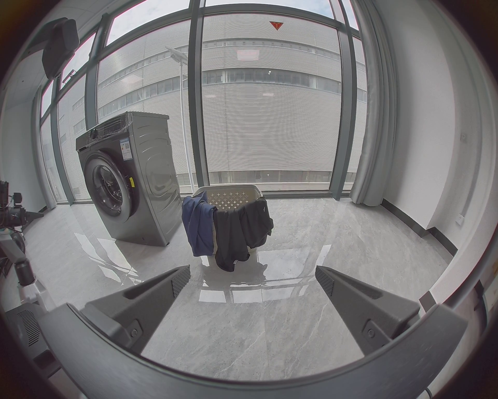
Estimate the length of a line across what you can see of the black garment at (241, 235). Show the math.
Real size ≈ 28.8 cm
Endpoints: (216, 243), (273, 227)
Apparent size = √((273 − 216)² + (243 − 227)²) = 59 px
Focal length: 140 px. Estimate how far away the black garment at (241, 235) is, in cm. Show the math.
Depth = focal length × real size / apparent size = 140 × 28.8 / 59 = 68.3 cm
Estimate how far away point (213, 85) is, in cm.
100.2
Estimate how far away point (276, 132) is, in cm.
123.4
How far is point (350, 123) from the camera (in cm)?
103.2
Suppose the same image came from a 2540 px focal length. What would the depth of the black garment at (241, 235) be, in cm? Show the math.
Depth = focal length × real size / apparent size = 2540 × 28.8 / 59 = 1239.9 cm
